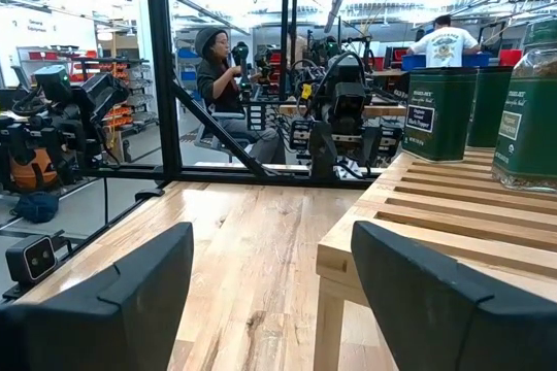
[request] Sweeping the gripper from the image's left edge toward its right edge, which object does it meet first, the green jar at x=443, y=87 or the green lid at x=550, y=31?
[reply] the green jar
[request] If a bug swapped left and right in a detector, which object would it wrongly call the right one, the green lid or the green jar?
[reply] the green jar
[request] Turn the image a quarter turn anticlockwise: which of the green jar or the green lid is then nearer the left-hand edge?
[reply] the green lid
